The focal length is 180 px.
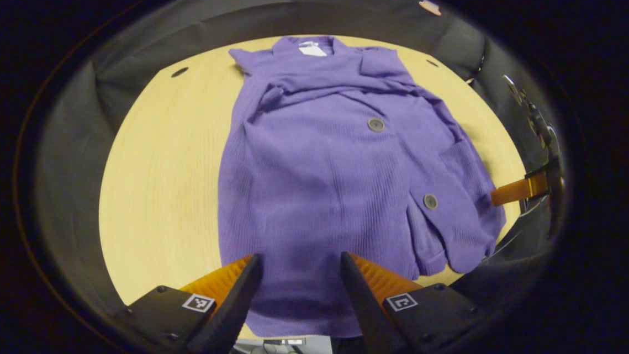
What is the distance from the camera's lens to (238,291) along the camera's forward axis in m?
0.079

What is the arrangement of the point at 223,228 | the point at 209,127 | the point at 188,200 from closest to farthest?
the point at 223,228, the point at 188,200, the point at 209,127

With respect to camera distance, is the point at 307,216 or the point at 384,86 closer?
the point at 307,216

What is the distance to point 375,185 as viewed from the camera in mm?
197

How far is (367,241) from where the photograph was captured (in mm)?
172

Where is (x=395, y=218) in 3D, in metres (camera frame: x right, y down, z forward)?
(0.093, 0.052, 0.183)

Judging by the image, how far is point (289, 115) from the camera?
0.235 m

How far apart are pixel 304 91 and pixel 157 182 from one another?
0.295 m

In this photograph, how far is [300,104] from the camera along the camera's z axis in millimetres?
249

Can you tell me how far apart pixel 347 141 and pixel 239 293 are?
0.216 m

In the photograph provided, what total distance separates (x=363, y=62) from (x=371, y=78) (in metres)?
0.045

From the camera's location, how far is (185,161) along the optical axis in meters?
0.221

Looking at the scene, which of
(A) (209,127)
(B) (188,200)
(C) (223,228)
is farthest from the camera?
(A) (209,127)

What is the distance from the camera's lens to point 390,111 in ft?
0.833

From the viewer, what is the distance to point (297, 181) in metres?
0.194

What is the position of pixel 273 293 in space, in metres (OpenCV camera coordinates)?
(-0.040, 0.136, 0.142)

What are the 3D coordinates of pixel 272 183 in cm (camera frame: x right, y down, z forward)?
(-4.7, 0.7, 19.2)

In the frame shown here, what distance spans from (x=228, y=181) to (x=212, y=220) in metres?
0.067

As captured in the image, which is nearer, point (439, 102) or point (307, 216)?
point (307, 216)

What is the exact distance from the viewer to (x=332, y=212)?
185 millimetres

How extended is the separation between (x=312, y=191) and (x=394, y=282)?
0.435 ft

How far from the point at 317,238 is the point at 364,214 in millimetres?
59
